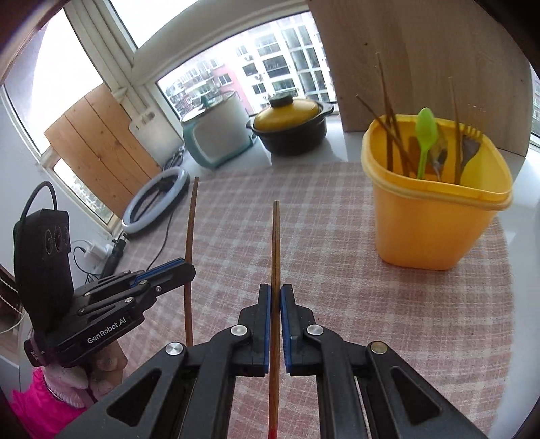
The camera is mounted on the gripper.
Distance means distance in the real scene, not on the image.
<question>Distance, pixel (236, 211) to pixel (236, 198)?</question>
<answer>Approximately 3.8 centimeters</answer>
<question>Pixel (236, 198) or pixel (269, 254), farther from camera?</question>
<answer>Pixel (236, 198)</answer>
<question>What's the spatial distance between pixel (297, 281) and pixel (407, 165)?</question>
<answer>Approximately 19.0 centimeters</answer>
<question>how far away is pixel (223, 205) from the camera in this shot</question>
<answer>Approximately 40.2 centimeters</answer>
<question>Who is nearer to the camera, pixel (407, 165) or pixel (236, 211)?</question>
<answer>Pixel (407, 165)</answer>
